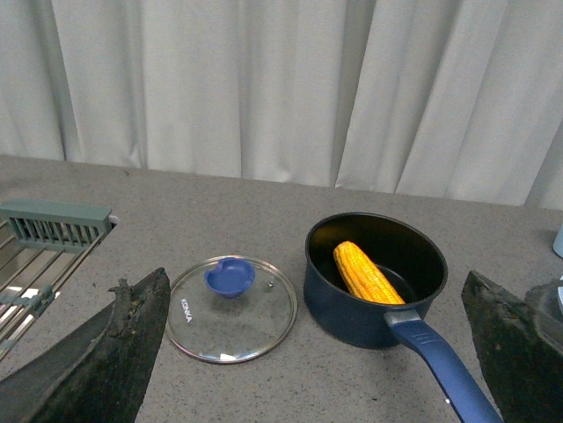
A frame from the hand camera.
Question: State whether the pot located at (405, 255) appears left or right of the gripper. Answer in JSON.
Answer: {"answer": "right"}

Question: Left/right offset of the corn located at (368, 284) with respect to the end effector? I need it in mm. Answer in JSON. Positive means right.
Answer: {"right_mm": 93}

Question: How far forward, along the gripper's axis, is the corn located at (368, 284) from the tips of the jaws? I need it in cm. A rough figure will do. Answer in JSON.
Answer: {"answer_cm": 24}

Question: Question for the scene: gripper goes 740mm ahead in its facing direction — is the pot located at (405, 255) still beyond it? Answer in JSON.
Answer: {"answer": false}

